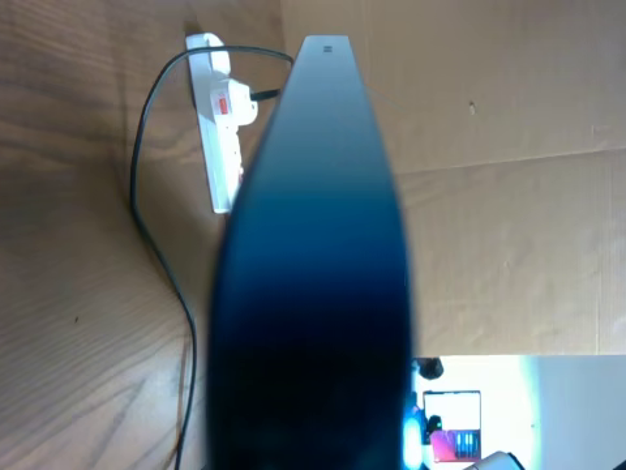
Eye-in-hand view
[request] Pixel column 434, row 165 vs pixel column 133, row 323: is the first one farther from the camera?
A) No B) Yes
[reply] B
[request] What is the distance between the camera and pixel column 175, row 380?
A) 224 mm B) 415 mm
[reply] B
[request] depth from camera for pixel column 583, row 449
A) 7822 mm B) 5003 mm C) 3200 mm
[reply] C
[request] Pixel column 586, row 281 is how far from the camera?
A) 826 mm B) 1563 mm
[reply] A
